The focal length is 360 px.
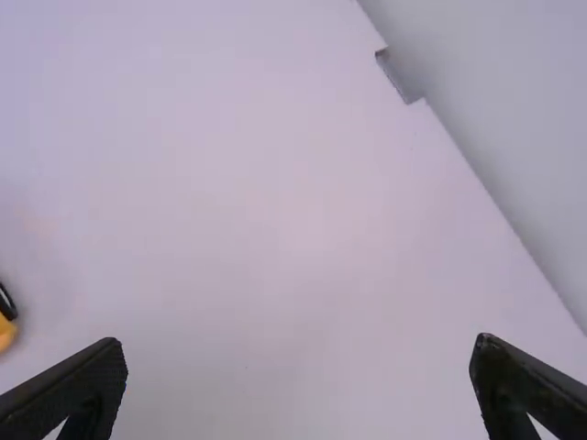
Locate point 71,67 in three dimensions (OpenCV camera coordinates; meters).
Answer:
(-0.145, -0.102, 0.230)

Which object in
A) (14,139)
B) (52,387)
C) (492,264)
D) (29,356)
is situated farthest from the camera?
(492,264)

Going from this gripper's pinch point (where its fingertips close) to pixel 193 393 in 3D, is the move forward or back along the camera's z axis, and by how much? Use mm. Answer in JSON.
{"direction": "forward", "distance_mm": 110}

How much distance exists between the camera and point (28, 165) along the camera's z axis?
0.204 m

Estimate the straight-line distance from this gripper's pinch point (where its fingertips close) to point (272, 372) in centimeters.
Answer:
14.7

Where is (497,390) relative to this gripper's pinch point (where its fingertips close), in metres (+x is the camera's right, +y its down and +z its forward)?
(0.046, 0.004, -0.013)

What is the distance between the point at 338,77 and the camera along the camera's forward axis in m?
0.336

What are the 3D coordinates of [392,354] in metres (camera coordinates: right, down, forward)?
(0.074, 0.098, 0.271)

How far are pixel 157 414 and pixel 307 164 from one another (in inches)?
7.82

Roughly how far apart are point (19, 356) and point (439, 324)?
0.286 m

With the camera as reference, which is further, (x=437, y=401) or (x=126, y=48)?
(x=437, y=401)

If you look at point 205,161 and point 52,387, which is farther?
point 205,161

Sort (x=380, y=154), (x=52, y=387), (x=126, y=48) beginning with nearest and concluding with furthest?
(x=52, y=387)
(x=126, y=48)
(x=380, y=154)

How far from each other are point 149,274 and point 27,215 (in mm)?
72

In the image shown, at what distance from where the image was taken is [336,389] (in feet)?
0.798

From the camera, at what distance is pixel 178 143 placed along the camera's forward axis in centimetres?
24.7

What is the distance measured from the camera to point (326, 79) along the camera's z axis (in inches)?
12.92

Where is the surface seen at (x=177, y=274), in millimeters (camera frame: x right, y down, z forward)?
(-72, 31, 221)

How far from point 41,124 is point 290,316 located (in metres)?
0.195

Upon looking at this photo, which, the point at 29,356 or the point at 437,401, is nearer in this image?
the point at 29,356

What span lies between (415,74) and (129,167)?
1.071ft

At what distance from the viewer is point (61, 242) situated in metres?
0.199

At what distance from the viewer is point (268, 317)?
23.8 centimetres

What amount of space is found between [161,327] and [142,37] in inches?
8.10

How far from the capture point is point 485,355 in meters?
0.088

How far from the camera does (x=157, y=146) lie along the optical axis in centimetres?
24.0

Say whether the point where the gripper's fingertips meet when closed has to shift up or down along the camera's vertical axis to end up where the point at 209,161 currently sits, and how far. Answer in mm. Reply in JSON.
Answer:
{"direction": "up", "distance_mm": 79}
